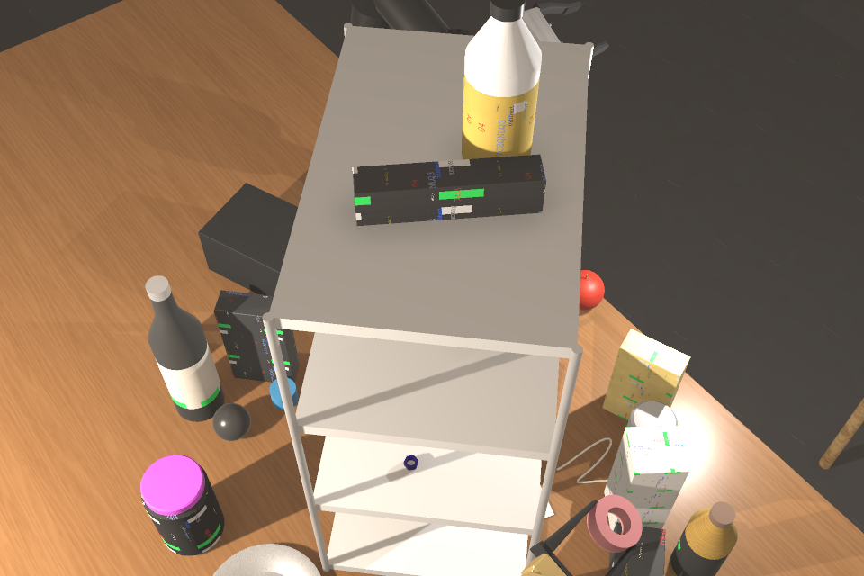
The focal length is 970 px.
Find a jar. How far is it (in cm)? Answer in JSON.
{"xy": [182, 505], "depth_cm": 125.1}
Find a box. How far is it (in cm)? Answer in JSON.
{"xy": [448, 190], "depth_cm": 90.0}
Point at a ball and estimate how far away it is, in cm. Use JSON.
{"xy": [231, 421], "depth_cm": 143.3}
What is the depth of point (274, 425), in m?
1.490
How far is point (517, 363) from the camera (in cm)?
107.0
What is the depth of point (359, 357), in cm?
107.4
